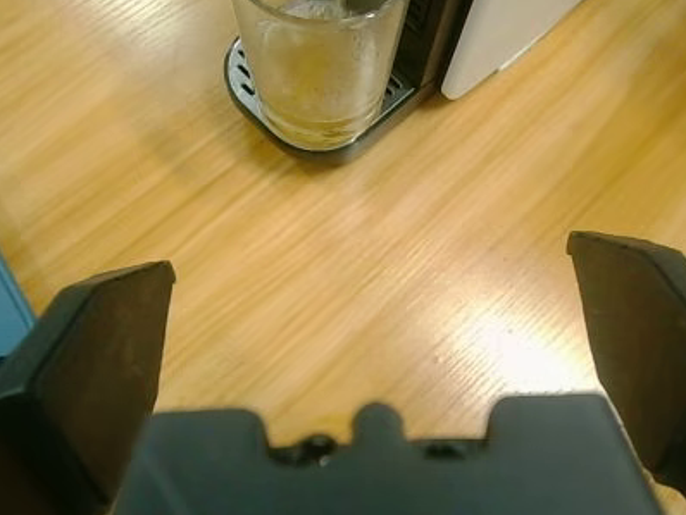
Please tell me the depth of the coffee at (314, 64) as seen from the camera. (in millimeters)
about 207 mm
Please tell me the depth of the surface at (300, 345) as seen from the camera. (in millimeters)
about 251 mm
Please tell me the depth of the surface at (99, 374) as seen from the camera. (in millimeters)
about 88 mm
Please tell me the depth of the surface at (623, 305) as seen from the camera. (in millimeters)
about 96 mm
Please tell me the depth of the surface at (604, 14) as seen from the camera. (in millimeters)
about 335 mm
